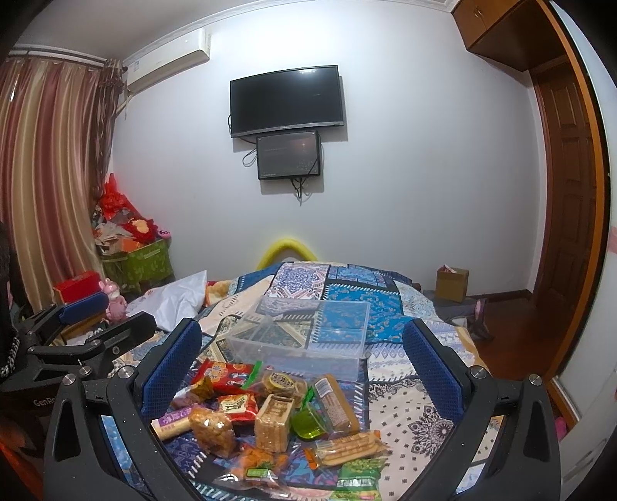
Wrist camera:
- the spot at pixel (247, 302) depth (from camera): 652 millimetres
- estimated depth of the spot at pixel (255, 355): 412 millimetres
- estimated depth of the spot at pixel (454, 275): 1184 millimetres
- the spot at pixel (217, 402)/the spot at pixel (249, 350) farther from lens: The spot at pixel (249, 350)
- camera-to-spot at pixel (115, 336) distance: 102 millimetres
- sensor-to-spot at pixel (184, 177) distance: 1551 millimetres
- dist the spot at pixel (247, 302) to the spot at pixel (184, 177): 1352 millimetres
